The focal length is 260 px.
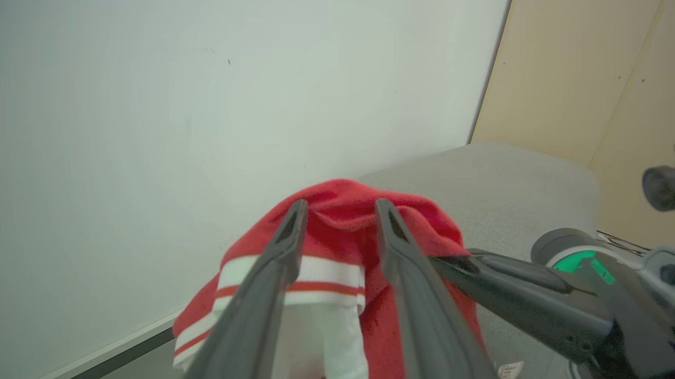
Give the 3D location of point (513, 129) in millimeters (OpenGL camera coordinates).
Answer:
(726, 300, -1045)

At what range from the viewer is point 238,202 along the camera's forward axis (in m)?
0.581

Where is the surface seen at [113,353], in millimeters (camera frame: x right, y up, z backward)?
(-442, -299, -482)

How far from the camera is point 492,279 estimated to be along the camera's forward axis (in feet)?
0.385

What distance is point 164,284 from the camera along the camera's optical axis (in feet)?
1.710

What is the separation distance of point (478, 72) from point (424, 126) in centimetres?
40.9

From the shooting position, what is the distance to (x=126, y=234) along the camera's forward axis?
17.18 inches

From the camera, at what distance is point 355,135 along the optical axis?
79.7 cm

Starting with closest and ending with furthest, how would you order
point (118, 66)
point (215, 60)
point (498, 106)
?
point (118, 66), point (215, 60), point (498, 106)

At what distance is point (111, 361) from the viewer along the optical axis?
0.490 meters

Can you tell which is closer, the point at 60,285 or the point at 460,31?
the point at 60,285

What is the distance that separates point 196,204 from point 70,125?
0.225 metres

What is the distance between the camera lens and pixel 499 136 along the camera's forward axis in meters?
1.093

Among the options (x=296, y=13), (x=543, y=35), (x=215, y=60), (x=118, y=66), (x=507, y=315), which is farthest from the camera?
(x=543, y=35)

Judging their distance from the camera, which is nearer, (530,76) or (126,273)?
(126,273)

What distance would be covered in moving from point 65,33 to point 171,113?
0.156m

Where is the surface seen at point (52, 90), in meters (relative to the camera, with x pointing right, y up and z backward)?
(-0.370, 0.146, -0.311)

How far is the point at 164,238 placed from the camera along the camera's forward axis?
48.9cm

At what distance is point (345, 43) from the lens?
2.090 feet

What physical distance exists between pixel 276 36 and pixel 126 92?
0.950 feet

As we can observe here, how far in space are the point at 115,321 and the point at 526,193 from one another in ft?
3.105

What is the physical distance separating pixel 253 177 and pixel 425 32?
2.480 ft

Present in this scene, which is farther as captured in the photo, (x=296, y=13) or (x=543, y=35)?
(x=543, y=35)
